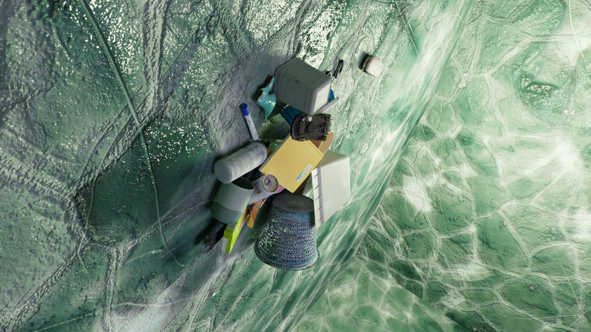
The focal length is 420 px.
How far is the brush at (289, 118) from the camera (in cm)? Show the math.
Edges: (254, 178), (338, 97)
True size parallel to the image plane ≈ 30.6 cm
Size in the image = sqrt((338 - 254)^2 + (178 - 97)^2) = 117 px
Distance from the camera = focal length * true size / size in the image = 420 * 30.6 / 117 = 109.8 cm
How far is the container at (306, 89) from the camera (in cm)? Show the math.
Edges: (275, 72), (328, 97)
True size parallel to the image plane ≈ 14.3 cm
Size in the image = sqrt((328 - 275)^2 + (97 - 72)^2) = 59 px
Distance from the camera = focal length * true size / size in the image = 420 * 14.3 / 59 = 101.8 cm
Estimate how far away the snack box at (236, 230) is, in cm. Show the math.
Edges: (246, 207), (224, 252)
True size parallel to the image plane ≈ 13.6 cm
Size in the image = sqrt((246 - 224)^2 + (252 - 207)^2) = 50 px
Distance from the camera = focal length * true size / size in the image = 420 * 13.6 / 50 = 114.2 cm
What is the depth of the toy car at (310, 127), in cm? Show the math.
Edges: (290, 127), (330, 127)
True size parallel to the image plane ≈ 9.9 cm
Size in the image = 330 - 290 = 40 px
Distance from the camera = focal length * true size / size in the image = 420 * 9.9 / 40 = 104.0 cm
